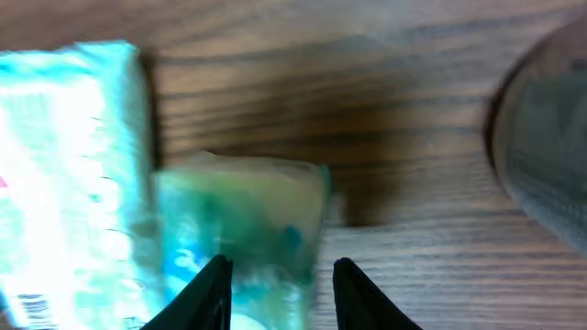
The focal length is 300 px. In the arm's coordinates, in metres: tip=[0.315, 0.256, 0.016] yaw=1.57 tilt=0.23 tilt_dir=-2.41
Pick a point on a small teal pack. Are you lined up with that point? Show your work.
Small teal pack: at (243, 230)
Spot straight below the gripper: (290, 272)
Gap right in the image ≈ -0.015 m
Gap up in the image ≈ 0.015 m
Image right, in the arm's axes = (cos(yaw), sin(yaw)) = (cos(1.57), sin(1.57)) = (0.001, 1.000)
Image up, in the arm's axes = (-sin(yaw), cos(yaw)) = (-1.000, 0.001)
Move = gap right × image right + gap up × image up = -0.015 × (0.001, 1.000) + 0.015 × (-1.000, 0.001) = (-0.015, -0.015) m
Target = tip + move = (0.315, 0.256) + (-0.015, -0.015) = (0.300, 0.241) m
Length of the move = √((-0.015)² + (-0.015)²) = 0.021 m
Lined up (within 0.02 m)? 0.021 ≥ 0.02, so no
